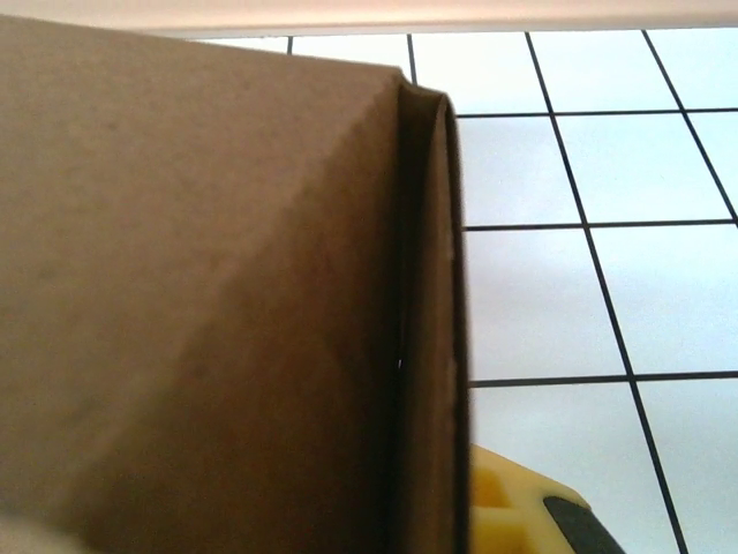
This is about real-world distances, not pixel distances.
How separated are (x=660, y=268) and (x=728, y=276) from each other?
4.0cm

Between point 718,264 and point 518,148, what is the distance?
0.146 meters

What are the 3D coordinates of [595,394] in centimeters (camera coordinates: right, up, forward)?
(12.2, -6.0, 24.3)

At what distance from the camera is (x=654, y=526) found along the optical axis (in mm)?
214

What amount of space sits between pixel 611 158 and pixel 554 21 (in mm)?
159

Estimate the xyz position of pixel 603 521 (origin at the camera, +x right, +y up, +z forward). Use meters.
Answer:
(0.112, -0.114, 0.215)

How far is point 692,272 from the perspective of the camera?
276mm

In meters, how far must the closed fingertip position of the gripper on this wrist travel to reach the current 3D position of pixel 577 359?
0.196

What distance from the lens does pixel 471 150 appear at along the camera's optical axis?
322mm

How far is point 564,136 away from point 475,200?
0.091 meters

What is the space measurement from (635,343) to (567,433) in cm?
6.9

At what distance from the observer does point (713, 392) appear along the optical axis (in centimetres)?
24.3

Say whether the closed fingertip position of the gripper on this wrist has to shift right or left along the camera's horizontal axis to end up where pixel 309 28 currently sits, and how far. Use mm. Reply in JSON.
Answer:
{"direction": "left", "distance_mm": 53}

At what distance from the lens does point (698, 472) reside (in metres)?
0.225

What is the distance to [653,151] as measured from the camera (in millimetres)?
321

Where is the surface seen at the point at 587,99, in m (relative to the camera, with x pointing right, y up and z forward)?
(0.167, 0.139, 0.345)

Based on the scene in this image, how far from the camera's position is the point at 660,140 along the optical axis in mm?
326

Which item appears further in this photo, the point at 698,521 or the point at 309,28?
the point at 309,28

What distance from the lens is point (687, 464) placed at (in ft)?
0.744

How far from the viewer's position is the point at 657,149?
32.2 cm

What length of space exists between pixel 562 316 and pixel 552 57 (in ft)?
0.759

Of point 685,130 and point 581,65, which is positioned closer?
point 685,130

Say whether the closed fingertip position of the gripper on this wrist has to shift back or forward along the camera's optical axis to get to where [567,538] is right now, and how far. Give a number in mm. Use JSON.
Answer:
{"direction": "back", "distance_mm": 39}

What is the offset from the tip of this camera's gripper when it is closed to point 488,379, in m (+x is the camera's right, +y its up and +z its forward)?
(0.063, -0.018, 0.154)

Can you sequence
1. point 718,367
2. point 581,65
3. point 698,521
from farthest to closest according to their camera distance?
point 581,65 → point 718,367 → point 698,521

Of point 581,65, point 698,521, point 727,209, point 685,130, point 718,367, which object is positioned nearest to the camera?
point 698,521

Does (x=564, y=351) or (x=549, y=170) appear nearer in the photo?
(x=564, y=351)
